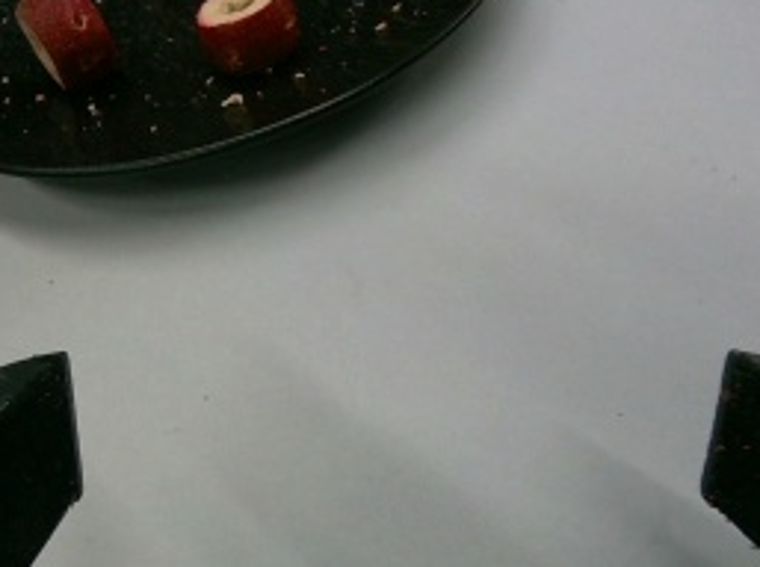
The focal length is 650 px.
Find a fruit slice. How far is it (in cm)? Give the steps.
Position in the image: (246, 19)
Endpoints: (205, 49), (293, 5)
Size in pixels = sqrt((293 - 205)^2 + (49 - 5)^2) = 98 px
True size: about 2.7 cm
Depth = focal length * true size / size in pixels = 650 * 2.7 / 98 = 17.9 cm
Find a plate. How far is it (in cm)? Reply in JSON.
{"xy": [167, 113], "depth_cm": 18.0}
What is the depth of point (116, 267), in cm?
17.1
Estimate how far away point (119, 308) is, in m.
0.162
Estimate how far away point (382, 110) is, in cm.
18.7
